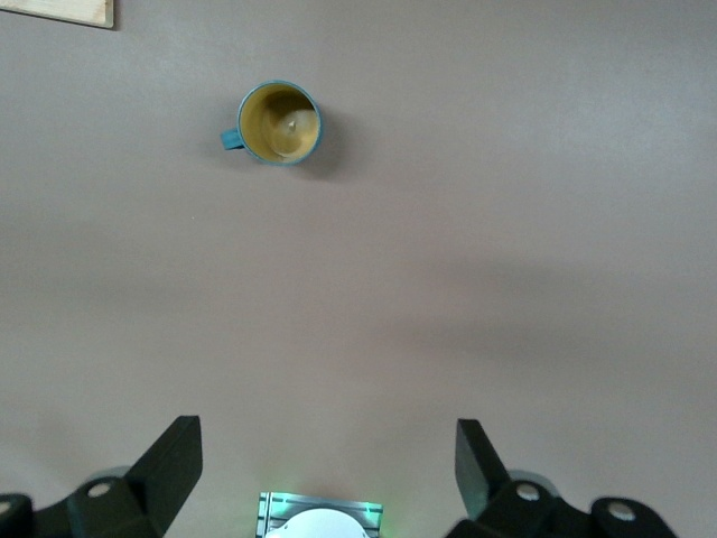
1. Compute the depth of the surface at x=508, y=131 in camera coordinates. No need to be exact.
21 in.
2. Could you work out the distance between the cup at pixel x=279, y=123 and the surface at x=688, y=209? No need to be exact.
21 in.
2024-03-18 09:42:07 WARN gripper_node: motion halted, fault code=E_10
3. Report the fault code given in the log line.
E_10
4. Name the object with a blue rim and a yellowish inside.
A mug
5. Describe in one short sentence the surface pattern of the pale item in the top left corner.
It has a light, wood-like grain.
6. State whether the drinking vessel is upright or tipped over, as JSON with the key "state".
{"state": "upright"}
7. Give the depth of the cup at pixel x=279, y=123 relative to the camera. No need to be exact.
21 in.
